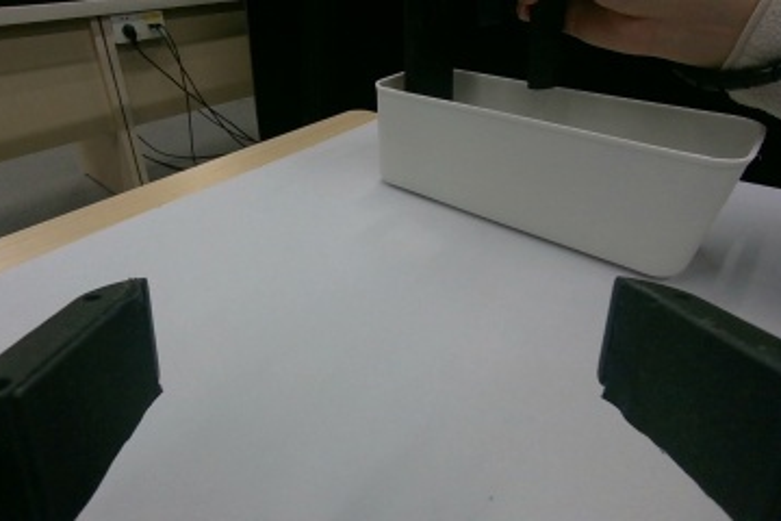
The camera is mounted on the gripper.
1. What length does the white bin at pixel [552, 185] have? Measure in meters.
Around 0.257 m long.
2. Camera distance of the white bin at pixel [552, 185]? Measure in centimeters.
It's roughly 34.7 cm from the lens.
